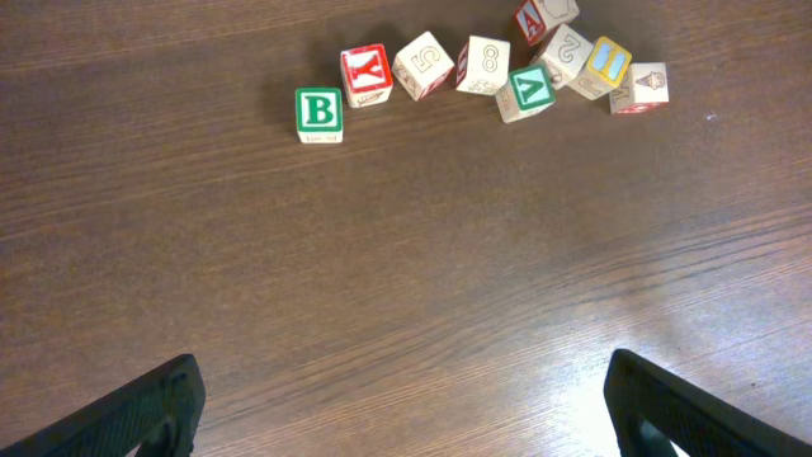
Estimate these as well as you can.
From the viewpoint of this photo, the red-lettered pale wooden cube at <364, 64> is 27.8 centimetres away.
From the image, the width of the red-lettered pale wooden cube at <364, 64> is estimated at 3.2 centimetres.
